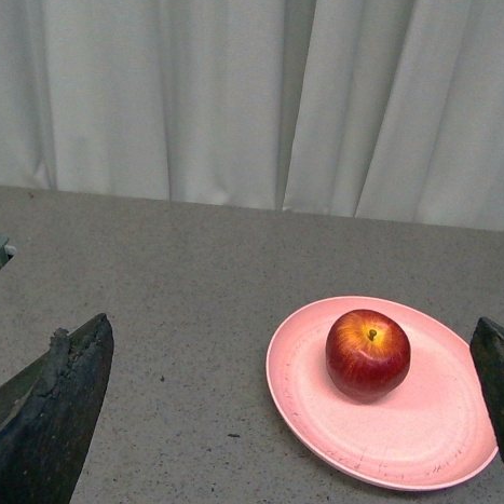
- What does the apple measure across?
- I'd say 7.9 centimeters.
- So how far away from us is the plate in this picture?
- Close to 38.9 centimeters.
- From where this photo was taken, how far away is the apple?
- 39.0 centimeters, roughly.
